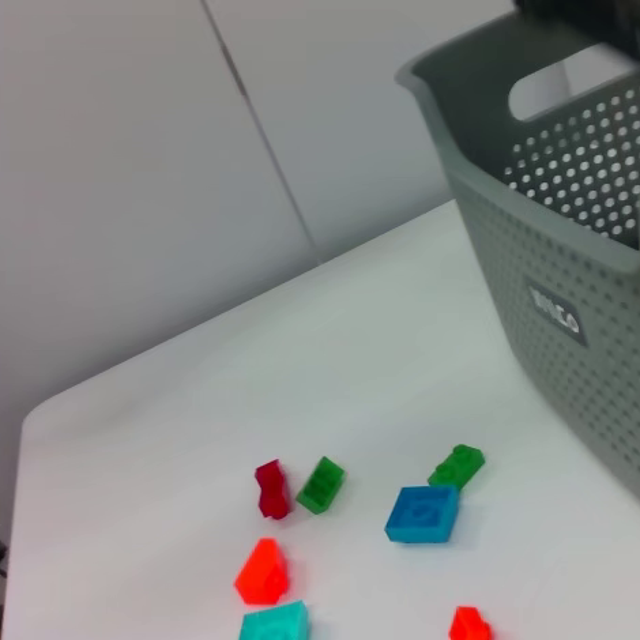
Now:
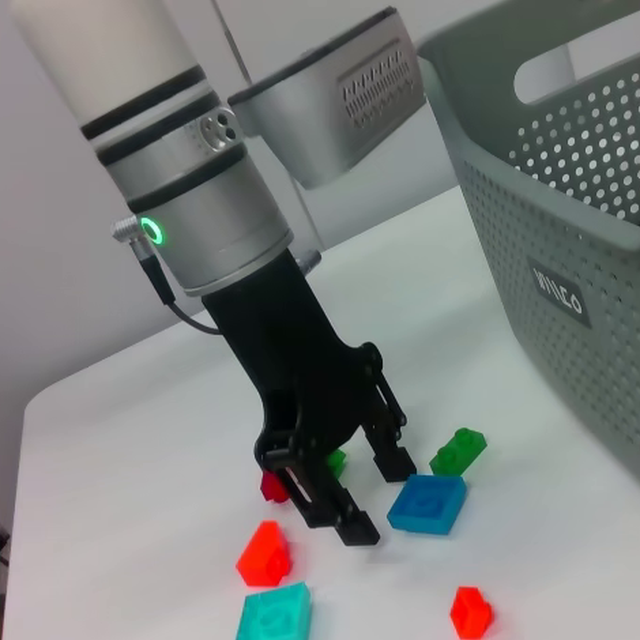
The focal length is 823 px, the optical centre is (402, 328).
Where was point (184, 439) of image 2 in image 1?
[182, 454]
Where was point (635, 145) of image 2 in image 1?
[630, 160]
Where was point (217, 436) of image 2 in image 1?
[214, 451]
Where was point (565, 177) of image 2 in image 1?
[561, 193]
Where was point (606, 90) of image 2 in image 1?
[601, 107]
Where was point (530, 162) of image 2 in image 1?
[526, 178]
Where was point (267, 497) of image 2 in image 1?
[265, 514]
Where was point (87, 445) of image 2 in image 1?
[85, 460]
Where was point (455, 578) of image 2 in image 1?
[453, 593]
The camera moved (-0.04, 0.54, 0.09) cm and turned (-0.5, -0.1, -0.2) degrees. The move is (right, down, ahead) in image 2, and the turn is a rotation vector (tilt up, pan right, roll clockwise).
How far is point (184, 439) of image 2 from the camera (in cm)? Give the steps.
Same point in image 1: (182, 454)
Lens distortion: small
Without the rotation = (182, 454) rotated by (0.5, 0.1, 0.2) degrees = (183, 446)
Shift in y = 446 - 439 = 7 px, too small to triangulate
Depth ≈ 59.0 cm
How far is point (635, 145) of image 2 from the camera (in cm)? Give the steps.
Same point in image 1: (630, 160)
Lens distortion: small
Without the rotation = (630, 160) rotated by (0.5, 0.1, 0.2) degrees = (633, 153)
Shift in y = 153 - 145 = 8 px, too small to triangulate
Depth ≈ 53.5 cm
